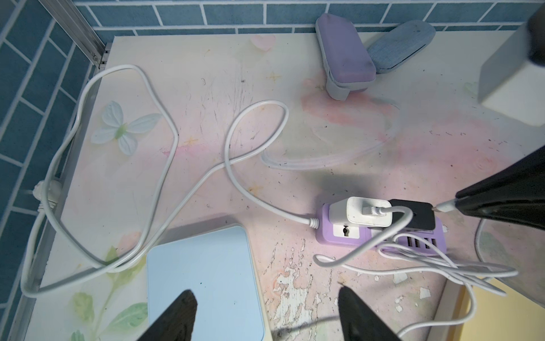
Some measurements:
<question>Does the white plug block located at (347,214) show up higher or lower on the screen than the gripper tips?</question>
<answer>higher</answer>
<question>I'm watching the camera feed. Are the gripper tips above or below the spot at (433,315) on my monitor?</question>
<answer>above</answer>
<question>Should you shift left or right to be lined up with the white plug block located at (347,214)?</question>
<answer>right</answer>
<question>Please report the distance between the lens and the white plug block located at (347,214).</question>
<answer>19.6 cm</answer>
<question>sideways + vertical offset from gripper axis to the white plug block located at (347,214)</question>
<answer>right 8.3 cm, down 2.8 cm</answer>
